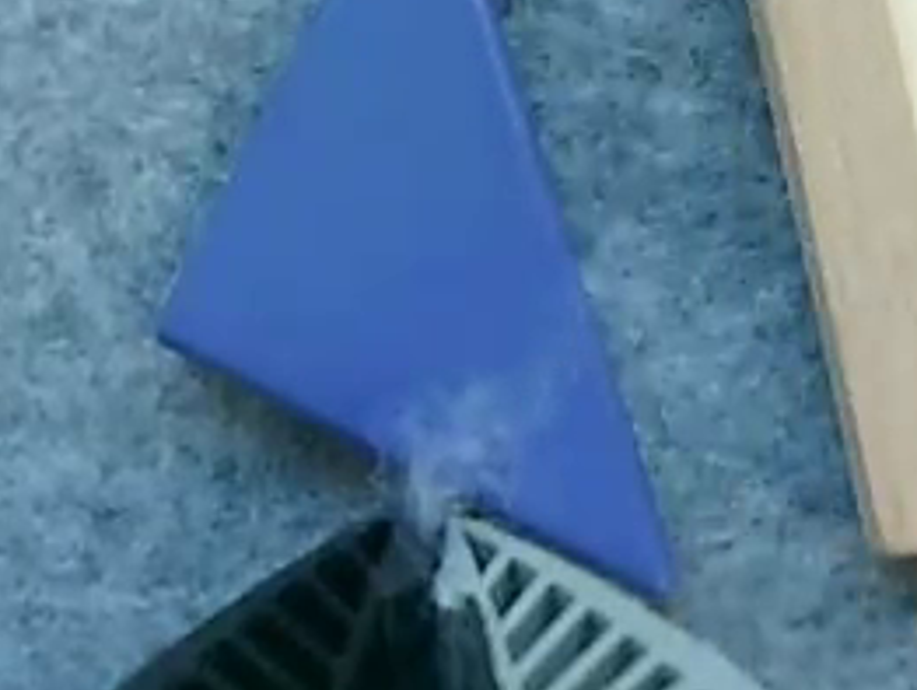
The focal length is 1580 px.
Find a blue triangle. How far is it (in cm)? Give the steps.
Location: (376, 274)
Edges: (163, 333), (556, 205)
Apparent size = √((556 − 163)² + (333 − 205)²) = 413 px
Actual size ≈ 3.2 cm
Distance = focal length × actual size / apparent size = 1580 × 3.2 / 413 = 12.2 cm
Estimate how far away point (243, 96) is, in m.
0.132
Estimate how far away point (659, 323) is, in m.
0.129
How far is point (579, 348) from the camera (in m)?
0.120
